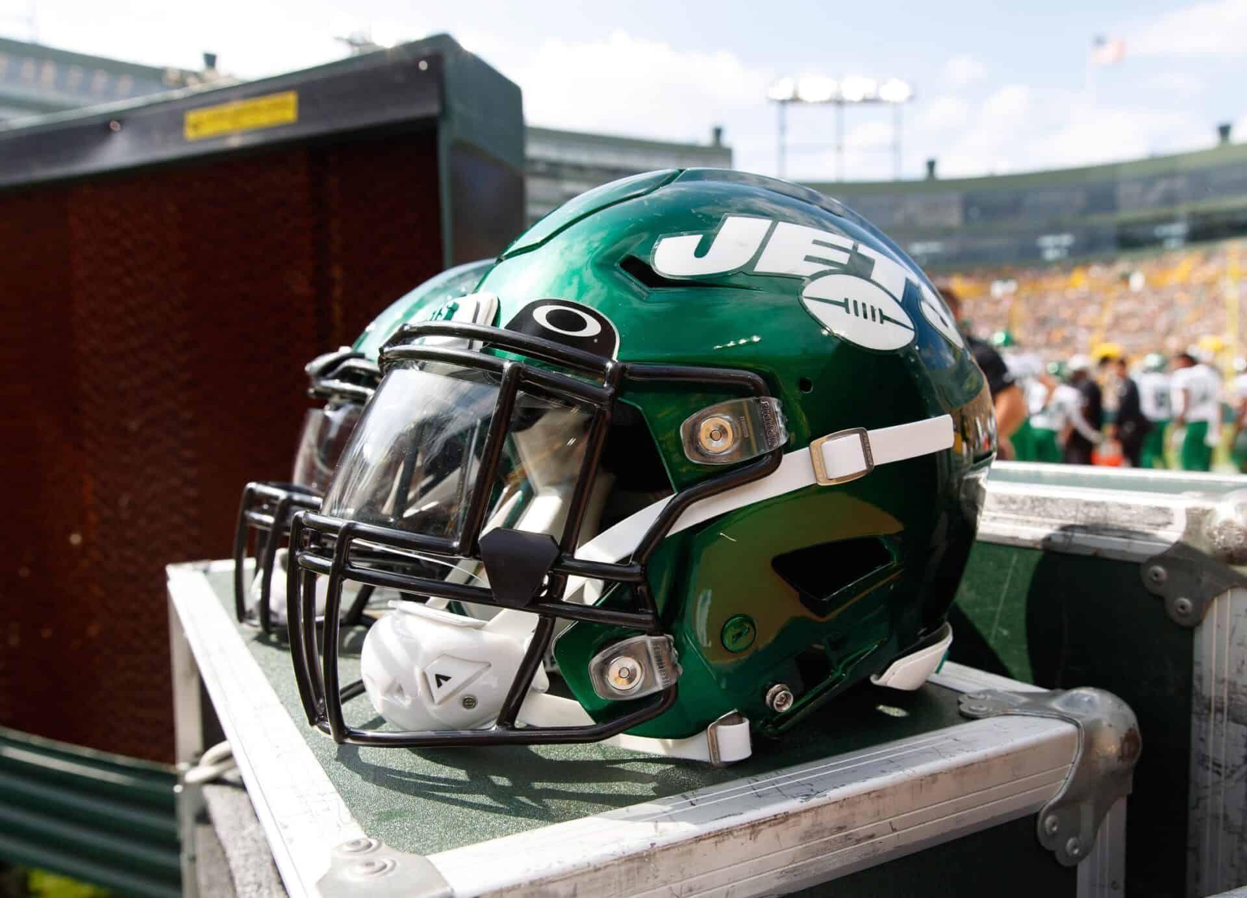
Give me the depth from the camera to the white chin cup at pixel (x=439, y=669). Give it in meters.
Approximately 0.586 m.
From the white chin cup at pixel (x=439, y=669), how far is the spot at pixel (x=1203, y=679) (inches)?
Roughly 13.8 in.
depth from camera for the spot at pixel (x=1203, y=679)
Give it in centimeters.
About 61.2 cm from the camera.
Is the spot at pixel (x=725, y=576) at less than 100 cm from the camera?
Yes.
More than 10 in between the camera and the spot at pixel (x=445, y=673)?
Yes.
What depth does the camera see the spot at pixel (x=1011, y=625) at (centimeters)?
71.5 cm or so.
